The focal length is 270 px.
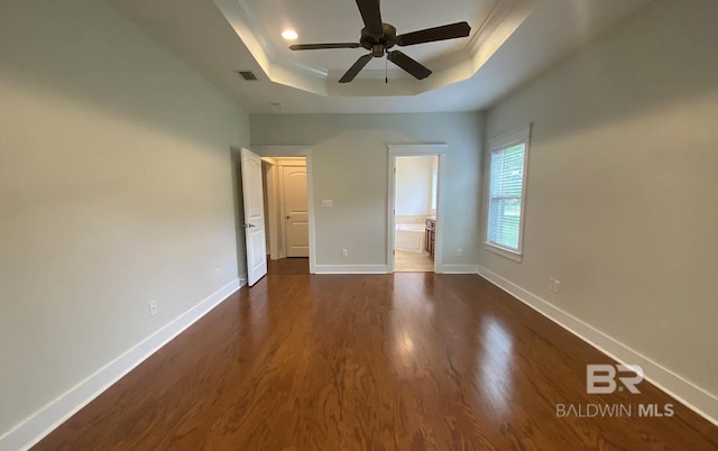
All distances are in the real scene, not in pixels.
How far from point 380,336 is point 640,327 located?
1925mm

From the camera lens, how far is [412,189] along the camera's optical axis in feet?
24.8

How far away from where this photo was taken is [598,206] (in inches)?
88.7

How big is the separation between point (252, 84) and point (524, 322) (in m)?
3.98

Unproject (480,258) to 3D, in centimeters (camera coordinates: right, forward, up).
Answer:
(201, 441, -55)

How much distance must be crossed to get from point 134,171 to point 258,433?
2038mm

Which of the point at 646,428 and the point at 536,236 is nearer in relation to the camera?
the point at 646,428

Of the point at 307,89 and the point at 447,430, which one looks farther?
the point at 307,89

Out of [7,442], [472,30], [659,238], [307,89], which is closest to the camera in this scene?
[7,442]

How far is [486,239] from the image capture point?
13.9 ft

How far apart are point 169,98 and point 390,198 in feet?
10.1

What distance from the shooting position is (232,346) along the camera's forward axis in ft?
7.57

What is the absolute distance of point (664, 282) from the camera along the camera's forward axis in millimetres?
1779

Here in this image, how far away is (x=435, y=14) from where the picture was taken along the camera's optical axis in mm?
2361

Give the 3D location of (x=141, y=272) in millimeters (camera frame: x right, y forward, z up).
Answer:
(-1722, 2119, -369)

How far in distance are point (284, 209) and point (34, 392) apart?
4.70 meters

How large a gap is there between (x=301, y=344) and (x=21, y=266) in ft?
5.75

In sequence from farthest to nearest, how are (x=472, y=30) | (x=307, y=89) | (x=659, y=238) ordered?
(x=307, y=89) > (x=472, y=30) > (x=659, y=238)

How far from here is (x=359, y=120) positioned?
4.29m

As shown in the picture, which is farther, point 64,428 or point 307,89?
point 307,89

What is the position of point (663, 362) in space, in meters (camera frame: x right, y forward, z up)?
(2.03, 1.78, -0.92)

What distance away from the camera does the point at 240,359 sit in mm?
2109

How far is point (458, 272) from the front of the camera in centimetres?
449
